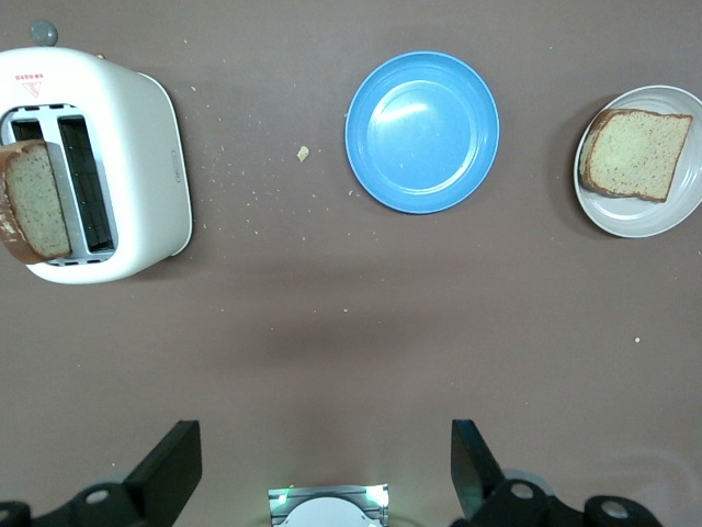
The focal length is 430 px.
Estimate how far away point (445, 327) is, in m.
0.633
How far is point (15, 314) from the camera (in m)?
0.596
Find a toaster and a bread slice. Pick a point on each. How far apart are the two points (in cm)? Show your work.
Toaster: at (103, 115), depth ≈ 39.1 cm
Bread slice: at (33, 225), depth ≈ 36.8 cm
Difference in the image plane ≈ 11.5 cm
Depth difference = 39.1 - 36.8 = 2.3 cm
Total distance = sqrt(difference in the image plane^2 + depth difference^2) = sqrt(11.5^2 + 2.3^2) = 11.7 cm
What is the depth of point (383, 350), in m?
0.637
